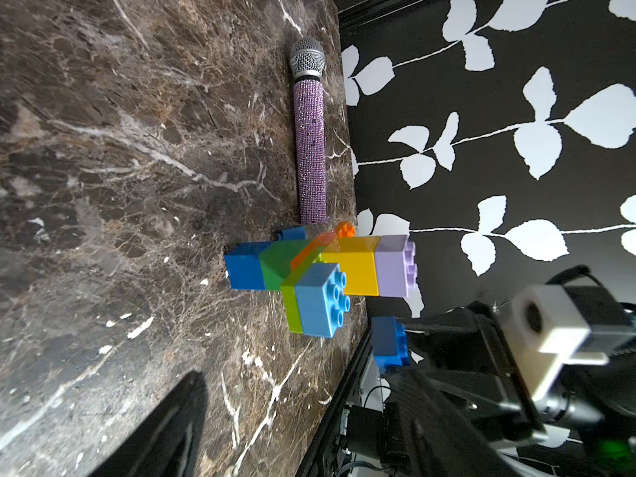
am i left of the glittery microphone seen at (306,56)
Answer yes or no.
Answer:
yes
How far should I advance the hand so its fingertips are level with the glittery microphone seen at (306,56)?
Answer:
35.5 centimetres
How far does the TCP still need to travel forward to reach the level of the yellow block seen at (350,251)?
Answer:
10.8 centimetres
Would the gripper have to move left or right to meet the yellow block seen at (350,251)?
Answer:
right
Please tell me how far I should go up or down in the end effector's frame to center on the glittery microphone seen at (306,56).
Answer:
up 11.1 centimetres
